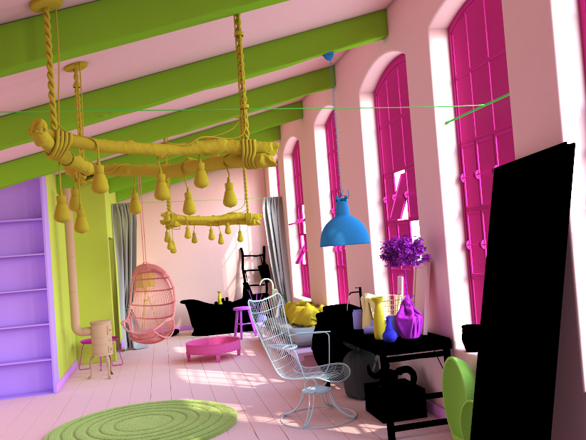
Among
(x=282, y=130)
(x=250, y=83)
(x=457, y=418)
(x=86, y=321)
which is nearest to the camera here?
(x=457, y=418)

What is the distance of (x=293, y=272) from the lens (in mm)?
12427

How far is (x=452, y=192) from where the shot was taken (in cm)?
567

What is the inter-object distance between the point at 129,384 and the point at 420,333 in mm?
4644

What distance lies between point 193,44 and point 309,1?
42.7 inches

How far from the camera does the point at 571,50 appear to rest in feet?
13.0

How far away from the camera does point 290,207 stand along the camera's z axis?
12481mm

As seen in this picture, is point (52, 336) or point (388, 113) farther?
point (52, 336)

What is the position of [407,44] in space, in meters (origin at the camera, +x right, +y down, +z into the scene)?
(1.11, -1.71, 6.16)

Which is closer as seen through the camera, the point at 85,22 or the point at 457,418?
the point at 85,22

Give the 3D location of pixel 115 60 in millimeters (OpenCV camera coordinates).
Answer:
(-1495, -1342, 5363)

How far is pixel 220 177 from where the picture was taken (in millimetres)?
14483

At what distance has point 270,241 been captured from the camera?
12790 millimetres

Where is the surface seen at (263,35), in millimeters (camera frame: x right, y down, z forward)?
(-283, -1770, 6081)

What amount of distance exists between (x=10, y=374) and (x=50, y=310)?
3.43ft

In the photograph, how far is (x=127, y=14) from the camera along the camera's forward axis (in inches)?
161

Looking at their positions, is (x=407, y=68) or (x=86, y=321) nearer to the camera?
(x=407, y=68)

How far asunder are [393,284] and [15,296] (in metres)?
5.08

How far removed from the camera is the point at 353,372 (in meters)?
6.87

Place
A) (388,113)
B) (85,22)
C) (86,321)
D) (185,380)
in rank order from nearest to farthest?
(85,22) → (388,113) → (185,380) → (86,321)

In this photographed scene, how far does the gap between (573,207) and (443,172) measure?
183 centimetres

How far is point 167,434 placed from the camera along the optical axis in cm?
591

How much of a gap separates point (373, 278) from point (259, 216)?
112 inches
